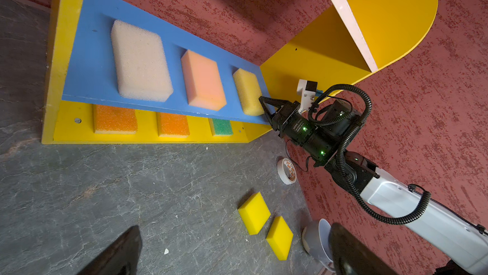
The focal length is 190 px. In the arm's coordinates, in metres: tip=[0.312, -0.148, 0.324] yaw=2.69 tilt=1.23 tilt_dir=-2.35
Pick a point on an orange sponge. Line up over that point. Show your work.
Orange sponge: at (115, 120)
Spot straight below the gripper: (91, 264)
Offset right in the picture ≈ -0.047 m (as if seen from straight overhead; perspective puts the point's pixel right of the landing spot)
Offset up in the picture ≈ 0.209 m
Picture right, in the arm's axes = (cos(yaw), sin(yaw)) = (cos(2.69), sin(2.69)) = (-0.900, 0.436)
Picture up, in the arm's axes = (-sin(yaw), cos(yaw)) = (-0.436, -0.900)
Move = offset right × picture right + offset up × picture up = -0.047 × (-0.900, 0.436) + 0.209 × (-0.436, -0.900) = (-0.049, -0.209) m
Target = tip + move = (0.312, -0.148) + (-0.049, -0.209) = (0.263, -0.357) m
Length of the move = √((-0.049)² + (-0.209)²) = 0.215 m
Lined up before the move (within 0.02 m)? 0.215 ≥ 0.02, so no
